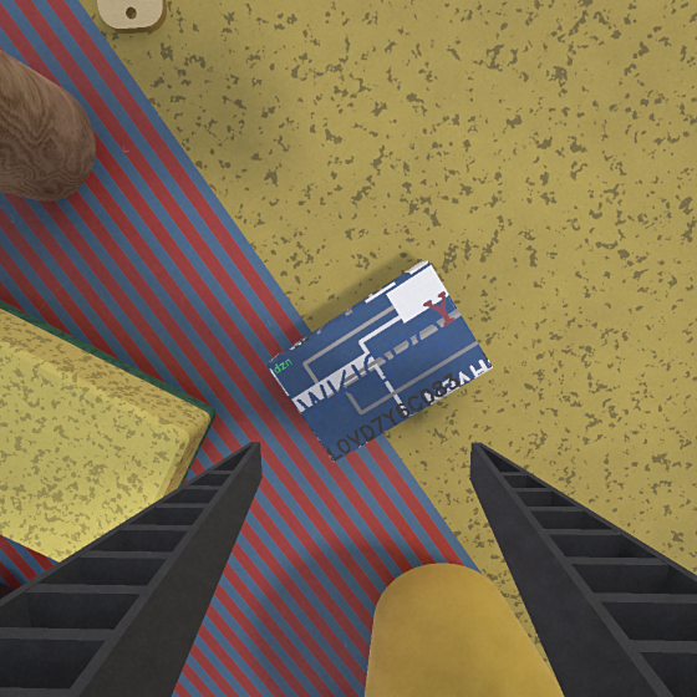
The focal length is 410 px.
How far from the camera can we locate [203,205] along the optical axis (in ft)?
0.539

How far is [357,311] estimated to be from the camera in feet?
0.488

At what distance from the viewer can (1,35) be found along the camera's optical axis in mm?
156

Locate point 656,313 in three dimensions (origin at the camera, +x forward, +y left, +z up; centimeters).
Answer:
(16.6, -12.5, 1.4)

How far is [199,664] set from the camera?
203 mm

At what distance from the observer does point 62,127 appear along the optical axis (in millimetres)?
144

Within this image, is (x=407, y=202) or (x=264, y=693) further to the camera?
(x=264, y=693)

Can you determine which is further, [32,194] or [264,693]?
[264,693]

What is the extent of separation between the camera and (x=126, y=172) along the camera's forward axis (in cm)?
16.3

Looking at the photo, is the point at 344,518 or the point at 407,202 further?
the point at 344,518

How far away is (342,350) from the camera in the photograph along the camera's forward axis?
15.1 centimetres

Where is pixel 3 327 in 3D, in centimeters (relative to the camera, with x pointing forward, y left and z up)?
(15.4, 12.9, 0.8)

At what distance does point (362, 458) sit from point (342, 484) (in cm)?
1.5

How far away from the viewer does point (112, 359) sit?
0.173m

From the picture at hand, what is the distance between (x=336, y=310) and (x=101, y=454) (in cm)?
10.4

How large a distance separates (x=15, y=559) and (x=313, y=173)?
8.85 inches

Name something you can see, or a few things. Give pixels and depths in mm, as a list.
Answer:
- box (380, 361): 152 mm
- sponge (84, 437): 150 mm

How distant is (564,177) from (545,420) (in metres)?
0.098
